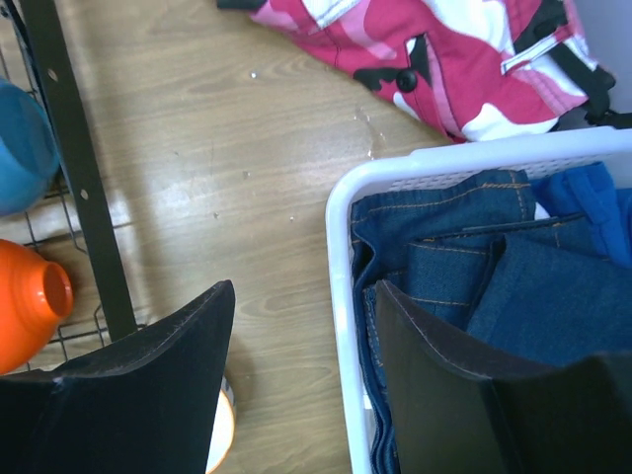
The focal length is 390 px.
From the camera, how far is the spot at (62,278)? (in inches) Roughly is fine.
13 inches
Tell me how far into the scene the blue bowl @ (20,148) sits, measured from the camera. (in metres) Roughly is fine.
0.29 metres
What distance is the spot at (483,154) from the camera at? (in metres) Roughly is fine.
0.26 metres
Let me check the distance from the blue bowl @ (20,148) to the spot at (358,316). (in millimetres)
279 millimetres
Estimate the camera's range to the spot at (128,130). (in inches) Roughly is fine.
14 inches
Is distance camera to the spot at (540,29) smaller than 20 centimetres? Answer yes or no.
no
